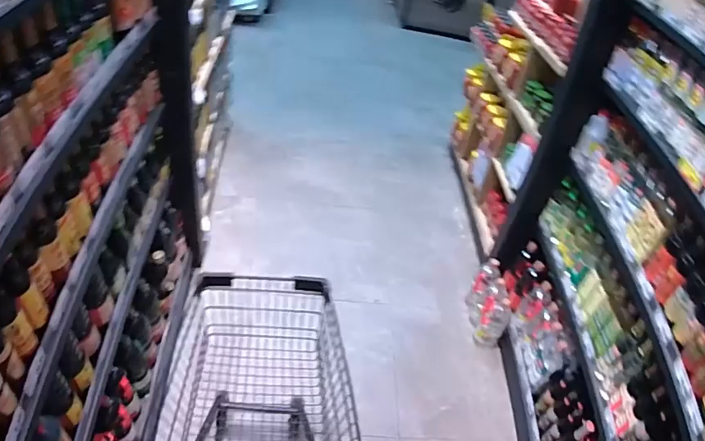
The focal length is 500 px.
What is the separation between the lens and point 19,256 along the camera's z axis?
30.19 inches

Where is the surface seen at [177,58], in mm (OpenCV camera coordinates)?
(-566, -564, 1569)

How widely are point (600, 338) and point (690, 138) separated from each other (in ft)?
2.235

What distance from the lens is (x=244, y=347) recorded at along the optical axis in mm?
1377

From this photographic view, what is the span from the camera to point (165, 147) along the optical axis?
163.4 cm

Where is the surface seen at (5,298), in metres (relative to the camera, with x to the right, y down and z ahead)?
(-0.580, 0.116, 0.692)

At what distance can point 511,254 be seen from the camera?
214.9 cm

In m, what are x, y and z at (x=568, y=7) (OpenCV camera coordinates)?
(1.045, -1.024, 2.081)

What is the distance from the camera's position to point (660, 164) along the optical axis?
1.254 meters

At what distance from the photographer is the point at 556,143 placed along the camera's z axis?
1.817 metres

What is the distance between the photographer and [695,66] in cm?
111.8

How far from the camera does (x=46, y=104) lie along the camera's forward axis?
2.521 feet

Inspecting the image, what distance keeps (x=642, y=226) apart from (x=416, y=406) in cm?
103.0

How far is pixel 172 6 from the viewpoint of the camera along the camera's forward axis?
142.3 cm
